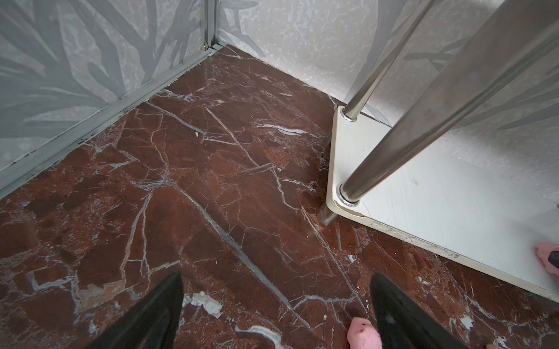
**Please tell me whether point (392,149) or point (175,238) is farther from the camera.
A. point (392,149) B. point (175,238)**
B

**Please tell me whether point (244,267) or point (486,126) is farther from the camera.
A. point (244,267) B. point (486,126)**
B

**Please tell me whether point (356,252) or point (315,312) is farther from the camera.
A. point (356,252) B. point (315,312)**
A

